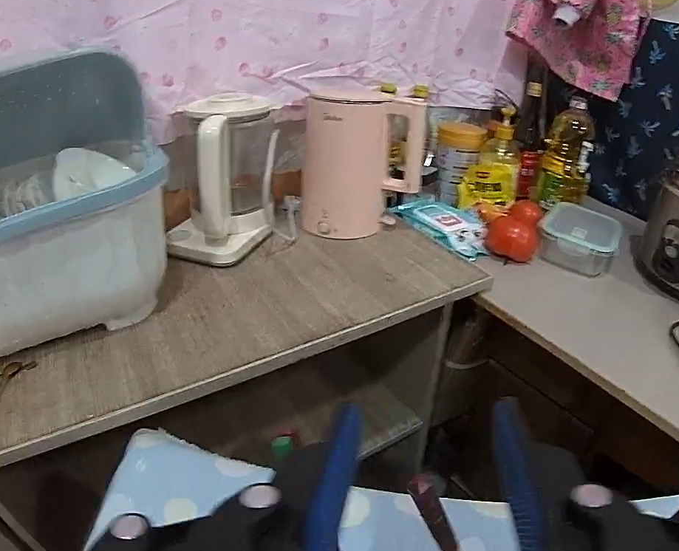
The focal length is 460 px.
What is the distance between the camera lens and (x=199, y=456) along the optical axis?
42.3cm

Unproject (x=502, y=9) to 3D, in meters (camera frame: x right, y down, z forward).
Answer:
(0.355, -0.636, 0.893)

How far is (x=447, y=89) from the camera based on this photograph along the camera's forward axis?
97.6 cm

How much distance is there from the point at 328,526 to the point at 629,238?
1.034m

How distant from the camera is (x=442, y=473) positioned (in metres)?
1.069

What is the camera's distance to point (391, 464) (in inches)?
37.16

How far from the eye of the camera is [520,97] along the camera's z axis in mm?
975

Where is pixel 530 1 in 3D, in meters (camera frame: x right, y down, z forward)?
(0.374, -0.589, 0.775)

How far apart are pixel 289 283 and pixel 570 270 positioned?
0.487m

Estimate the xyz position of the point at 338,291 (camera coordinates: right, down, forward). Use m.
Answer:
(-0.002, 0.021, 0.612)

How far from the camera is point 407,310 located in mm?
582

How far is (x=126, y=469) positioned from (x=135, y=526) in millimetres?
404

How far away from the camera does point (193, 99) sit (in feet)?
2.165

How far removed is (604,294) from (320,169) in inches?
20.18

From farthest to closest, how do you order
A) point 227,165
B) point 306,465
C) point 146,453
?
point 227,165, point 146,453, point 306,465

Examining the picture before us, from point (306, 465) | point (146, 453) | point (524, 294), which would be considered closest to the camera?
point (306, 465)

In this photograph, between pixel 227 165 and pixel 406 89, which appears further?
pixel 406 89

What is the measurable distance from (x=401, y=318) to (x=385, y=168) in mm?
265

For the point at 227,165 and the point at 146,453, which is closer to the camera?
the point at 146,453

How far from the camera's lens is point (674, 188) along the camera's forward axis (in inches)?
24.23

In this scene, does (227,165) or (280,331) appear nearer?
(280,331)

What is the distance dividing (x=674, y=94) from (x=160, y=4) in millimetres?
1044

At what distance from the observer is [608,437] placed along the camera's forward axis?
1.987 ft
